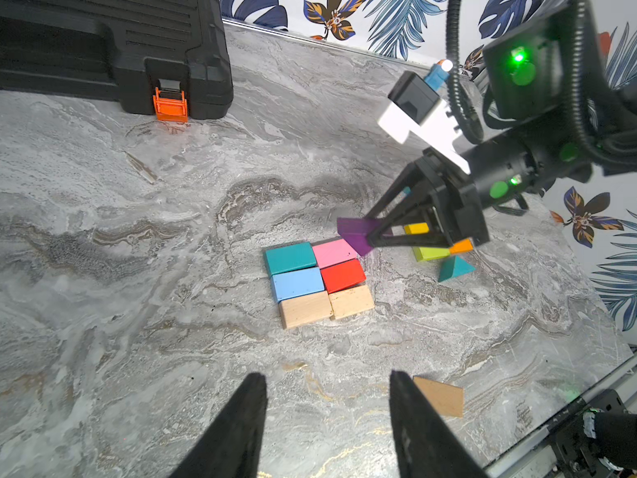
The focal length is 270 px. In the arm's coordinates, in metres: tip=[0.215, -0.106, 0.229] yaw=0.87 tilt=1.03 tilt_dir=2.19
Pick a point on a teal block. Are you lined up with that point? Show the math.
Teal block: at (287, 258)
Where the gripper would land if lowered vertically: (245, 393)
Error right in the picture ≈ 0.027 m
Error up in the picture ≈ 0.135 m
Picture right, in the arm's axes = (cos(yaw), sin(yaw)) = (cos(0.87), sin(0.87)) = (0.645, 0.764)
Picture up, in the arm's axes = (-sin(yaw), cos(yaw)) = (-0.764, 0.645)
Move = error right · picture right + error up · picture up = 0.027 · (0.645, 0.764) + 0.135 · (-0.764, 0.645) = (-0.086, 0.108) m
Target = tip + move = (0.215, -0.106) + (-0.086, 0.108) = (0.129, 0.002) m
Length of the move = √((-0.086)² + 0.108²) = 0.138 m
Lined up (within 0.02 m)? 0.138 ≥ 0.02, so no
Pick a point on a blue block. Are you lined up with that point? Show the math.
Blue block: at (301, 282)
Where the gripper would land if lowered vertically: (245, 393)
Error right in the picture ≈ 0.046 m
Error up in the picture ≈ 0.110 m
Picture right, in the arm's axes = (cos(yaw), sin(yaw)) = (cos(0.87), sin(0.87)) = (0.645, 0.764)
Picture up, in the arm's axes = (-sin(yaw), cos(yaw)) = (-0.764, 0.645)
Move = error right · picture right + error up · picture up = 0.046 · (0.645, 0.764) + 0.110 · (-0.764, 0.645) = (-0.054, 0.106) m
Target = tip + move = (0.215, -0.106) + (-0.054, 0.106) = (0.161, 0.000) m
Length of the move = √((-0.054)² + 0.106²) = 0.119 m
Lined up (within 0.02 m)? 0.119 ≥ 0.02, so no
